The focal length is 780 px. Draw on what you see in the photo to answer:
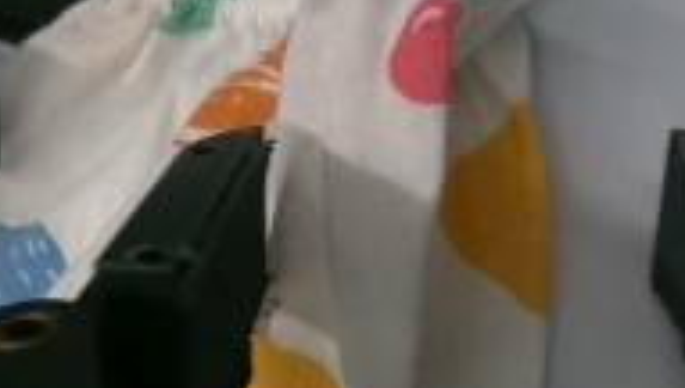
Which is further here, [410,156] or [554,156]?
[554,156]

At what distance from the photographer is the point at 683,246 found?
8.5cm

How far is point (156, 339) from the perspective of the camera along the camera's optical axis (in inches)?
2.68

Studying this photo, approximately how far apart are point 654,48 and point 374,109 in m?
0.050

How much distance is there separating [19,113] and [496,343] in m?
0.101

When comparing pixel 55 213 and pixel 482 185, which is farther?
pixel 55 213

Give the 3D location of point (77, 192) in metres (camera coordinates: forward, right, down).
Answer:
(0.142, -0.047, -0.001)

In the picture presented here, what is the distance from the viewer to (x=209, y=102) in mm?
120

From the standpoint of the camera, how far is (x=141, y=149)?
0.138 m

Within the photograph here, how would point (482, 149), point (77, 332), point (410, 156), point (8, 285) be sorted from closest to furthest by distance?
1. point (77, 332)
2. point (410, 156)
3. point (482, 149)
4. point (8, 285)

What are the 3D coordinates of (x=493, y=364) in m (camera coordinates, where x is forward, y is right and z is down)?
(0.115, 0.022, 0.025)

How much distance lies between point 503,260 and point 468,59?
3.0 centimetres

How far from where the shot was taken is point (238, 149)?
0.102 m

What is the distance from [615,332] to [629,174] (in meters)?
0.023

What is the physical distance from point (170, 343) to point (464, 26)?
5.7cm

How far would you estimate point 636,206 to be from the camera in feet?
0.370

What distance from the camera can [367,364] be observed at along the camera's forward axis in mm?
104

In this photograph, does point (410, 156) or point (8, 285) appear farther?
point (8, 285)

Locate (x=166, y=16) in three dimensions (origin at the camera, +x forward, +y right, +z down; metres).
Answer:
(0.144, -0.032, -0.033)

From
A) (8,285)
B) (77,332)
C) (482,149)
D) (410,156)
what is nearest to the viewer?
(77,332)

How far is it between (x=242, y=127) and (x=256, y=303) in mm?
26

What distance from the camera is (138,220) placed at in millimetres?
75

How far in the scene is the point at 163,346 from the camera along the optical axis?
0.068 m
